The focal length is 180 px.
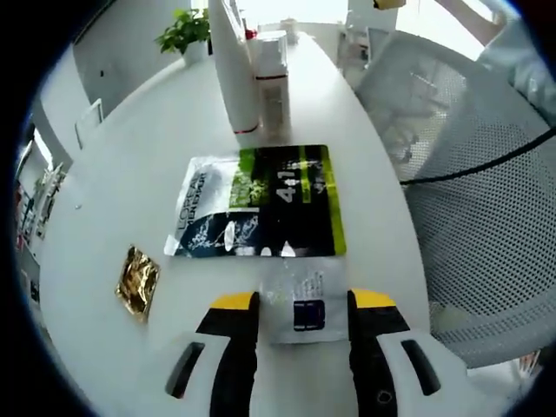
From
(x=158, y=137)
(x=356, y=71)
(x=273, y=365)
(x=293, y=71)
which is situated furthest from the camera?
(x=356, y=71)

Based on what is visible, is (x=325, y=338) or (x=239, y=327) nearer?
(x=239, y=327)

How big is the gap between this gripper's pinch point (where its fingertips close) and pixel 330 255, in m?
0.036

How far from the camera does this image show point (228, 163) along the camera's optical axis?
18.1 cm

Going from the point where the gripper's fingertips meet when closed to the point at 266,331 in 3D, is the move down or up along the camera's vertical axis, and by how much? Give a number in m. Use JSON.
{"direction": "down", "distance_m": 0.032}

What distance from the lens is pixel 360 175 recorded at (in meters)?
0.172

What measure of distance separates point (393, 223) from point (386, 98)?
0.775 ft

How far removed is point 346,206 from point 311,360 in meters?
0.127

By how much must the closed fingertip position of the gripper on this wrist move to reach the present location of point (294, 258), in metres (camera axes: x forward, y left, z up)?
(0.011, -0.002, 0.017)

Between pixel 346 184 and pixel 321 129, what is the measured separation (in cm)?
8.9

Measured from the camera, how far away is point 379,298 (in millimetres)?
86

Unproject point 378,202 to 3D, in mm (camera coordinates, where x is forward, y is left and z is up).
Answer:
(157, -76, 10)

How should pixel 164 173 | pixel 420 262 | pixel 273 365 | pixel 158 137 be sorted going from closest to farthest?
pixel 273 365, pixel 420 262, pixel 164 173, pixel 158 137

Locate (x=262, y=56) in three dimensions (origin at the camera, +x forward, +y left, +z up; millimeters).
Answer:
(107, 27, 127)

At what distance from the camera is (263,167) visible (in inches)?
6.85

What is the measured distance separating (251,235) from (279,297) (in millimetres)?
53

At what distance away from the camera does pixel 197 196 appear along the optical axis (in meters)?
0.163

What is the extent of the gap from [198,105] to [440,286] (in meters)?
0.445

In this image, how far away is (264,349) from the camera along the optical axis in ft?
0.337

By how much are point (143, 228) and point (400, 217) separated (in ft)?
0.864

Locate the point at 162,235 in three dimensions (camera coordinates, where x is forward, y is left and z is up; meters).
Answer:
(0.146, 0.133, -0.022)

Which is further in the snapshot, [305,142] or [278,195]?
[305,142]

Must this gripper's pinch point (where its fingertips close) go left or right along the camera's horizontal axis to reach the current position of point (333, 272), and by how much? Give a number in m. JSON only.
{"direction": "right", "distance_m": 0.030}

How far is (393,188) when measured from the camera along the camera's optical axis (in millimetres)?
165

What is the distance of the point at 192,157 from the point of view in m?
0.195

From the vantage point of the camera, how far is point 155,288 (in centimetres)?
12.1

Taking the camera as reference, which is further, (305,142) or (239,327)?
(305,142)
